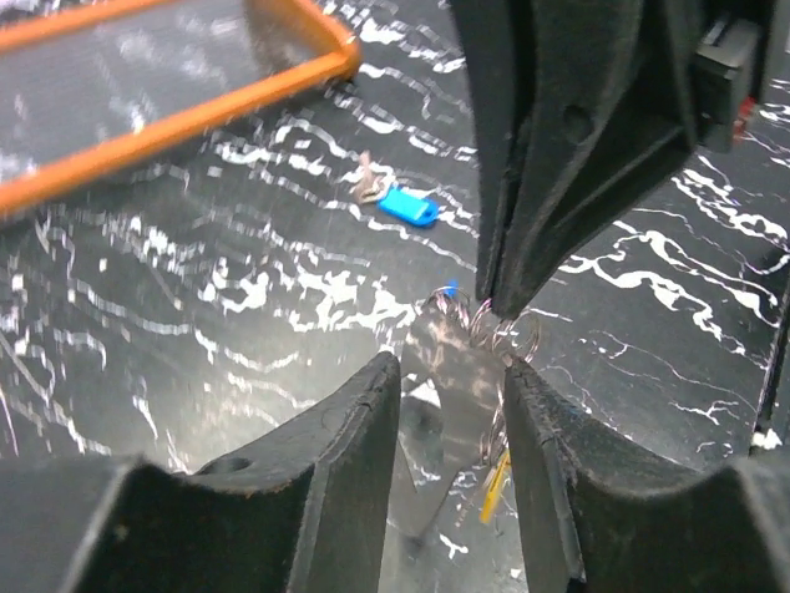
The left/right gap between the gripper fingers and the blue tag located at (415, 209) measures 3 cm left.
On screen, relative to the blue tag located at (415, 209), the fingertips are lower.
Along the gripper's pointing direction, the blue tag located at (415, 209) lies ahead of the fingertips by 22 cm.
